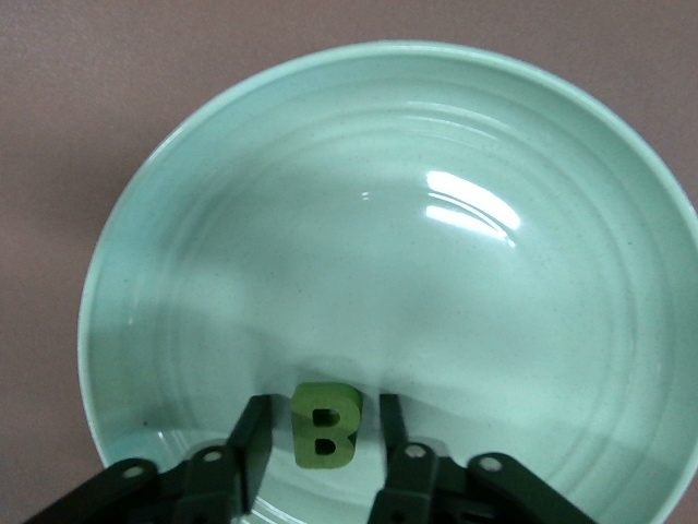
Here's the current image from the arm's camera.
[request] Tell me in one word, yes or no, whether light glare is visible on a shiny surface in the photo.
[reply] Yes
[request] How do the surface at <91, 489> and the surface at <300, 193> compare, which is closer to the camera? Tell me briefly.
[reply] The surface at <91, 489>, by the look of it.
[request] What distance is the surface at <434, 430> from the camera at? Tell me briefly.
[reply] About 15.6 cm.
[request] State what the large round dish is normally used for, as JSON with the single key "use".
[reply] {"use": "holding or serving food"}
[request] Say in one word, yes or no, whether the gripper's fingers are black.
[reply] Yes
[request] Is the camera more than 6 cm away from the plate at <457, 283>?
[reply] yes
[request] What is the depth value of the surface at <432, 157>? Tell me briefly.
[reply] It's roughly 13.6 cm from the lens.
